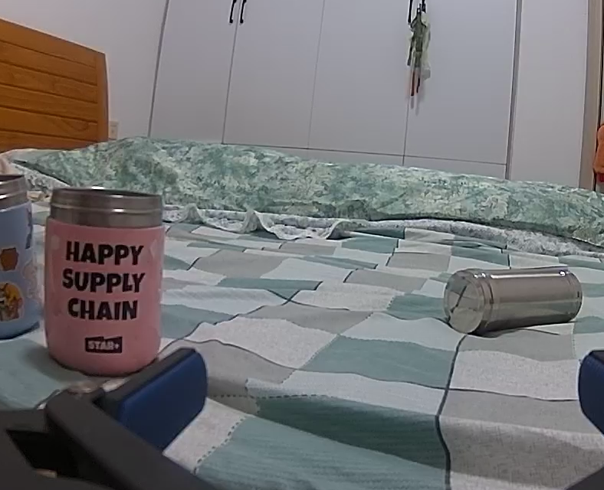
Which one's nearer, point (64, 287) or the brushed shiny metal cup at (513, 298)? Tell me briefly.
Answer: Point (64, 287) is closest.
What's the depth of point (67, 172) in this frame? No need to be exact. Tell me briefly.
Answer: Around 5 feet.
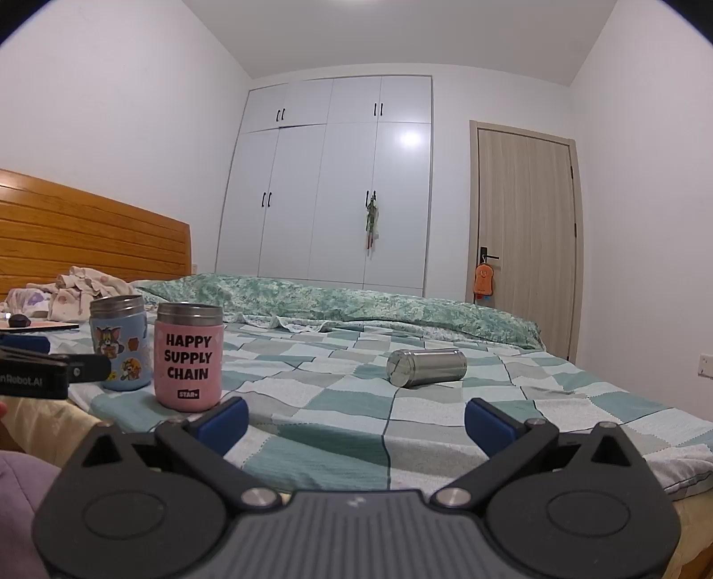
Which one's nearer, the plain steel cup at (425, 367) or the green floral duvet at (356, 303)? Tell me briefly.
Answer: The plain steel cup is closest.
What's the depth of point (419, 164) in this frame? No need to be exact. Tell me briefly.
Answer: Around 8 feet.
